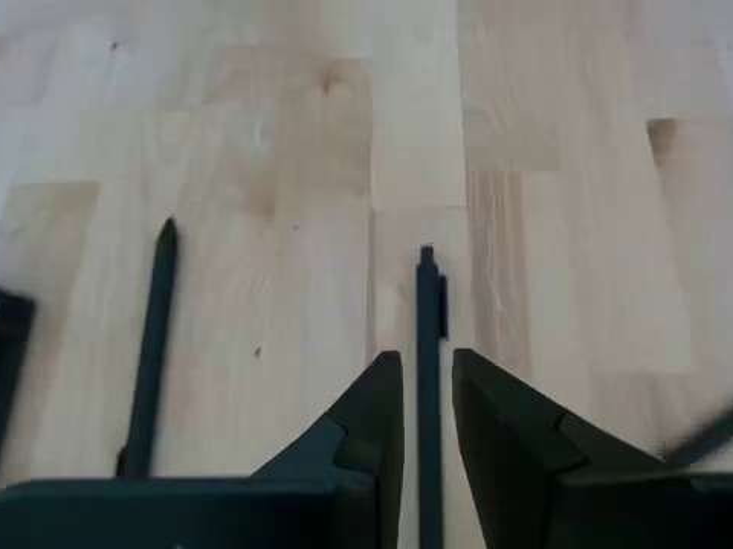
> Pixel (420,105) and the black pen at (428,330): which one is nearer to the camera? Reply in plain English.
Comparing pixel (420,105) and the black pen at (428,330), the smaller distance from the camera belongs to the black pen at (428,330).
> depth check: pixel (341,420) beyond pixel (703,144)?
no
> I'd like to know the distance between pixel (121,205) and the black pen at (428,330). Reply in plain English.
As the crow flies, pixel (121,205) to the black pen at (428,330) is 6.5in.
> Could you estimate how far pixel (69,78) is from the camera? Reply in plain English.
From the viewpoint of this photo, pixel (69,78) is 11.1in away.
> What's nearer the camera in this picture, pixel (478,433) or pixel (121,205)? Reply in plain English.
From the camera's viewpoint, the closer of pixel (478,433) and pixel (121,205) is pixel (478,433).
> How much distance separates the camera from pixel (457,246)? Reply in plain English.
The z-distance from the camera to pixel (457,246) is 8.8in.
